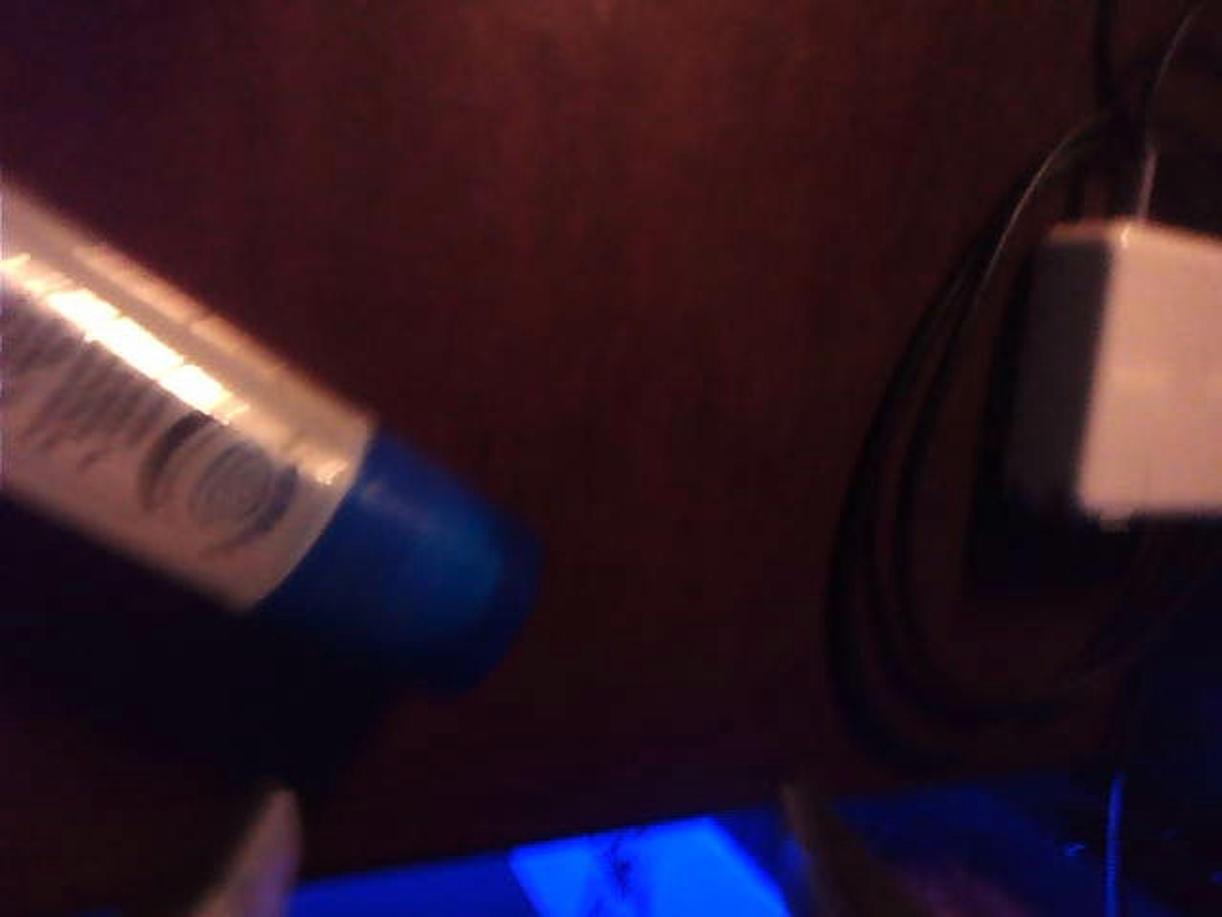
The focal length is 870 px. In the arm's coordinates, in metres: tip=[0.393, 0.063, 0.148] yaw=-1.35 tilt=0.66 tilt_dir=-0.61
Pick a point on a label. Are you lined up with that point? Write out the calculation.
Label: pixel (159, 430)
Where the gripper would land if lowered vertically: (401, 634)
Offset right in the image: about -0.034 m
Offset up in the image: about 0.035 m
Image right, in the arm's axes = (cos(yaw), sin(yaw)) = (cos(-1.35), sin(-1.35)) = (0.219, -0.976)
Image up, in the arm's axes = (-sin(yaw), cos(yaw)) = (0.976, 0.219)
Move = offset right * image right + offset up * image up = -0.034 * (0.219, -0.976) + 0.035 * (0.976, 0.219) = (0.027, 0.041) m
New position = tip + move = (0.393, 0.063) + (0.027, 0.041) = (0.420, 0.104) m
Distance to move = sqrt(0.027^2 + 0.041^2) = 0.049 m
Lined up (within 0.02 m)? 0.049 >= 0.02, so no
